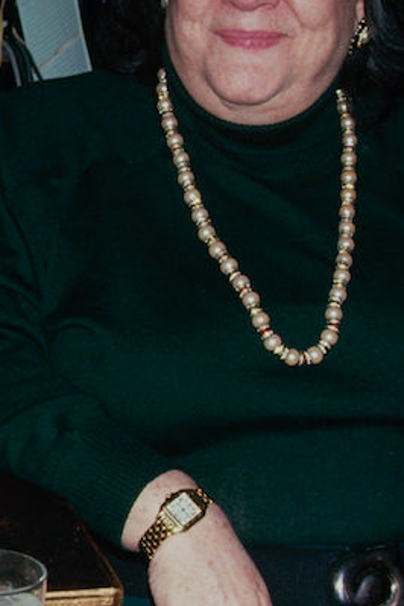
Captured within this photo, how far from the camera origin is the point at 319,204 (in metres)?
1.59

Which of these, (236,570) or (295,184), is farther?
(295,184)

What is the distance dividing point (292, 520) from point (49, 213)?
0.45 m

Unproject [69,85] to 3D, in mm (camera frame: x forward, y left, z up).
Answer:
(1636, 170, 277)

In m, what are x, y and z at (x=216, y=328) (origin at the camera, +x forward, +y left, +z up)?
(1.43, -0.02, -0.03)

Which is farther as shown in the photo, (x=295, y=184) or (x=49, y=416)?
(x=295, y=184)

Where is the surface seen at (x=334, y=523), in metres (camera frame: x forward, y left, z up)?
(1.36, -0.14, -0.24)

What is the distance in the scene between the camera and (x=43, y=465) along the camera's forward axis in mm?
1311

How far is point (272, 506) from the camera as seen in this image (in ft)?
4.45

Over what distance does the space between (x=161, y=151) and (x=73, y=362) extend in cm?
32

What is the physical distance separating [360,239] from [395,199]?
0.09 metres

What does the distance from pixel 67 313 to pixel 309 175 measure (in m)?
0.38

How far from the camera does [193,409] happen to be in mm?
1394

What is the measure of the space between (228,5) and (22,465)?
0.61 m

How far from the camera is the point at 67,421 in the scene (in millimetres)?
1322

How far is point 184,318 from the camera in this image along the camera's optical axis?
4.68 ft

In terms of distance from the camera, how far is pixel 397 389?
4.75ft

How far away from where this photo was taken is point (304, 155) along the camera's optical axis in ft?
5.31

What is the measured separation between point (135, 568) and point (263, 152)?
557mm

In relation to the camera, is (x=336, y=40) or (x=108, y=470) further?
(x=336, y=40)

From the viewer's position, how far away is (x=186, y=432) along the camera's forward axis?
4.60ft
